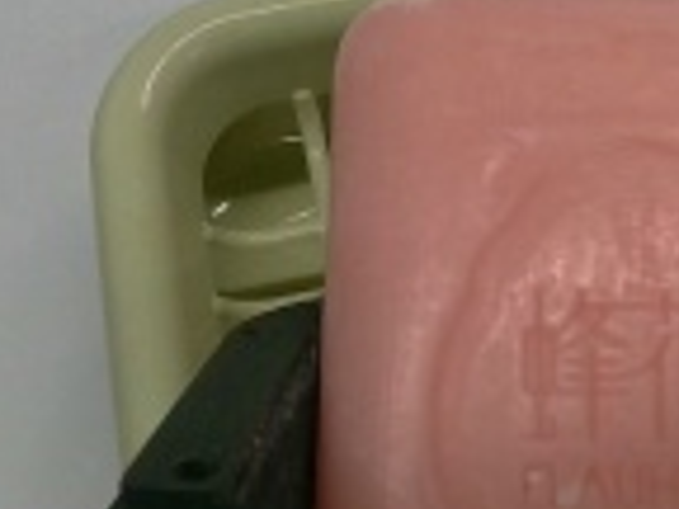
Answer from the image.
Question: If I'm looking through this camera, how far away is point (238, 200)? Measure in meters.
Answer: Point (238, 200) is at a depth of 0.145 meters.

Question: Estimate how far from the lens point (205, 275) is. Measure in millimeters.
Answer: Measured from the camera, point (205, 275) is 130 millimeters away.

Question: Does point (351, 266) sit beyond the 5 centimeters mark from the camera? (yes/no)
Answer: Yes.

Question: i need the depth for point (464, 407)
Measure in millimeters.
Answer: The distance from the camera to point (464, 407) is 73 millimeters.

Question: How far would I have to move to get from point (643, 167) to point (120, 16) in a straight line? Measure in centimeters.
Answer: The estimated distance from point (120, 16) to point (643, 167) is 12.0 centimeters.

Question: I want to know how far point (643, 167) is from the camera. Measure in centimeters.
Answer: The depth of point (643, 167) is 7.4 centimeters.

